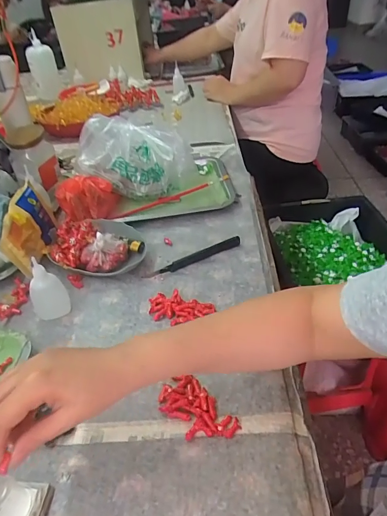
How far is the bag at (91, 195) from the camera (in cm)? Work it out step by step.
Opposite edges: (55, 197), (119, 197)
True size parallel to the image plane ≈ 11.4 cm
Size in the image = 119 − 55 = 64 px
Focal length ≈ 380 px
Depth = focal length × true size ÷ size in the image = 380 × 11.4 ÷ 64 = 67.7 cm
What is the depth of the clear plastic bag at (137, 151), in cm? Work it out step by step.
Opposite edges: (78, 140), (184, 171)
True size parallel to the image plane ≈ 21.4 cm
Size in the image = √((184 − 78)² + (171 − 140)²) = 110 px
Depth = focal length × true size ÷ size in the image = 380 × 21.4 ÷ 110 = 73.9 cm
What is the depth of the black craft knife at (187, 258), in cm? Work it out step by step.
Opposite edges: (145, 277), (240, 238)
True size parallel to the image plane ≈ 15.9 cm
Size in the image = √((240 − 145)² + (277 − 238)²) = 103 px
Depth = focal length × true size ÷ size in the image = 380 × 15.9 ÷ 103 = 58.7 cm
